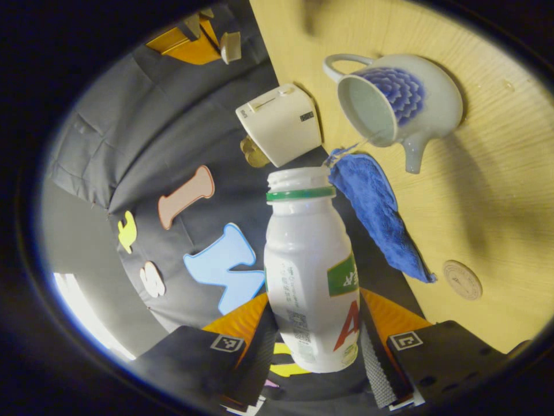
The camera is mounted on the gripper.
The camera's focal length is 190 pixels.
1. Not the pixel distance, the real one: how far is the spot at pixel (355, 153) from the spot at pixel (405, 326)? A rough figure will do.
35 cm
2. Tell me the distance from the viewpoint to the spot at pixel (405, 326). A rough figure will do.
6 cm
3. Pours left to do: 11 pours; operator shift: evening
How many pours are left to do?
There are 11 pours left to do.
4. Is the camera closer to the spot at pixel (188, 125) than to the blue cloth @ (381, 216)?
no
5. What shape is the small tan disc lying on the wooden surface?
Round
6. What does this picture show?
A gripper holds a white plastic bottle in front of a light wooden surface with a teapot, a blue cloth and a round disc, next to a black cloth with colourful flat shapes on it.
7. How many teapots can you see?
One teapot
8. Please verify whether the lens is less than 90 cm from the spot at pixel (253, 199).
yes
